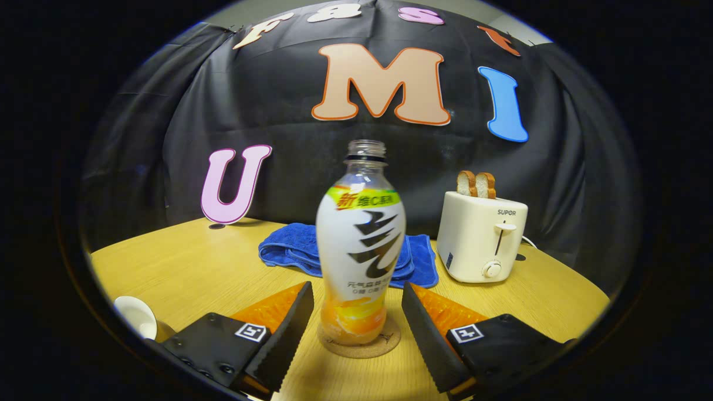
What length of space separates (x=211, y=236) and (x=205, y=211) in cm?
20.4

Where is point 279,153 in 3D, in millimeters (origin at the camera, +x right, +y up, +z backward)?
(-221, 155, -492)

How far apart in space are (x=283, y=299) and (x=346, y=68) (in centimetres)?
57.2

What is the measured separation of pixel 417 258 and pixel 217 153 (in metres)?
0.709

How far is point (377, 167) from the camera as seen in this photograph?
110mm

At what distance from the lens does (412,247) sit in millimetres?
377

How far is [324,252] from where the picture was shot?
4.17 inches

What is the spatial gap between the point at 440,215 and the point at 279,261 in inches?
15.33

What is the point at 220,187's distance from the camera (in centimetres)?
53.2

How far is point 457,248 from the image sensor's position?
257 millimetres

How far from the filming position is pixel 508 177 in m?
0.377

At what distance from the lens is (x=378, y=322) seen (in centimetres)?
12.1

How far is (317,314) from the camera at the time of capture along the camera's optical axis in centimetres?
18.1

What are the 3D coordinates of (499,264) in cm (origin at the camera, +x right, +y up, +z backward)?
(21.8, -11.0, -20.9)

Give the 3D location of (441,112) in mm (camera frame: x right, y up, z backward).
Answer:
(206, 250, -381)

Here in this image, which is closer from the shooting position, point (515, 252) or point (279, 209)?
point (515, 252)

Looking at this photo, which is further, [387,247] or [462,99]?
[462,99]

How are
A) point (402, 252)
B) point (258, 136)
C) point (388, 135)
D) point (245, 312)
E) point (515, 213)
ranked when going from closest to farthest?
point (245, 312) → point (515, 213) → point (402, 252) → point (388, 135) → point (258, 136)

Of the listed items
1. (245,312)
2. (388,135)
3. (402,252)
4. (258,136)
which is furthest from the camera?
(258,136)

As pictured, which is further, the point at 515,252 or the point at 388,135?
the point at 388,135

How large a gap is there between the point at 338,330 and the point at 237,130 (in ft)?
2.153

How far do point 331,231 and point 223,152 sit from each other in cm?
63.5

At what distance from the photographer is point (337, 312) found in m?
0.114
